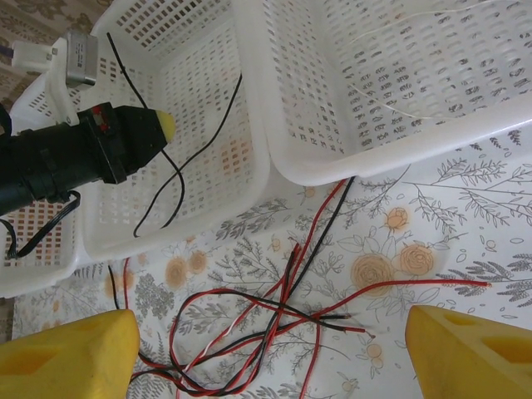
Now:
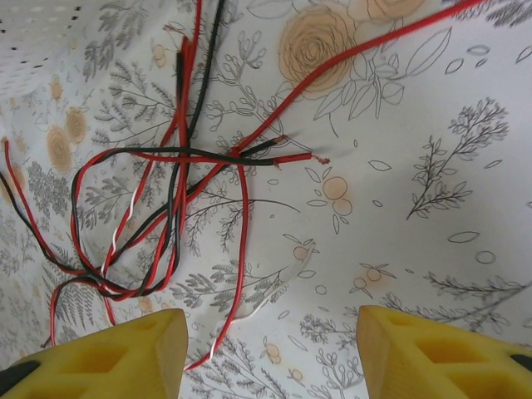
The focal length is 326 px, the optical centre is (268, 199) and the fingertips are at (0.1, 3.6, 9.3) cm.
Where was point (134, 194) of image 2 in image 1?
[234, 321]
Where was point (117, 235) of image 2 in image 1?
[210, 346]
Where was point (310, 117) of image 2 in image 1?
[364, 308]
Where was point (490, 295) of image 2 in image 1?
out of view
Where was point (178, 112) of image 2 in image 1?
[283, 281]
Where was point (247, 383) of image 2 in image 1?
out of view
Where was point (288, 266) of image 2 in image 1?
[337, 394]
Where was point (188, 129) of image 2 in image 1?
[288, 293]
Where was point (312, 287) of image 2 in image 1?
out of view
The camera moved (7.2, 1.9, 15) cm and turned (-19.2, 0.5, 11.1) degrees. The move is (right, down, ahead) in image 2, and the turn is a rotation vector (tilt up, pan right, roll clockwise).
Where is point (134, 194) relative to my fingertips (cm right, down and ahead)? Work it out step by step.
Same point in image 1: (234, 321)
Lens distortion: small
Without the rotation = (234, 321) rotated by (19.2, -0.5, -11.1) degrees = (246, 211)
Shift in x = 246 − 134 = 112 px
Pixels from centre = 246 − 268 = -22 px
Depth = (focal length × move right − pixels from centre × move ahead) / shift = (326 × 7.2 − (-22) × 15) / 112 = (2347.2 − (-330)) / 112 = 2677.2 / 112 = 23.9 cm
Right of the camera = (x − centre x) × depth / focal length = (134 − 268) × 23.9 / 326 = -9.8 cm
Down from the camera = (y − centre y) × depth / focal length = (194 − 199) × 23.9 / 326 = -0.4 cm
From the fingertips = (right, down, depth) − fingertips = (-9.8, -0.4, 23.9) − (0.1, 3.6, 9.3) = (-9.9, -4.0, 14.6) cm
If I closed now, would that point be between the fingertips? no
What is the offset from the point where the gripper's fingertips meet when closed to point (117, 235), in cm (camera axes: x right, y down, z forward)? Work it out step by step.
Same point in image 1: (210, 346)
Lens distortion: small
Without the rotation = (210, 346) rotated by (19.2, -0.5, -11.1) degrees = (229, 236)
Shift in x = 229 − 117 = 112 px
Pixels from centre = 229 − 268 = -39 px
Depth = (focal length × move right − pixels from centre × move ahead) / shift = (326 × 7.2 − (-39) × 15) / 112 = (2347.2 − (-585)) / 112 = 2932.2 / 112 = 26.2 cm
Right of the camera = (x − centre x) × depth / focal length = (117 − 268) × 26.2 / 326 = -12.1 cm
Down from the camera = (y − centre y) × depth / focal length = (235 − 199) × 26.2 / 326 = 2.9 cm
From the fingertips = (right, down, depth) − fingertips = (-12.1, 2.9, 26.2) − (0.1, 3.6, 9.3) = (-12.2, -0.7, 16.9) cm
If I closed now, would that point be between the fingertips? no
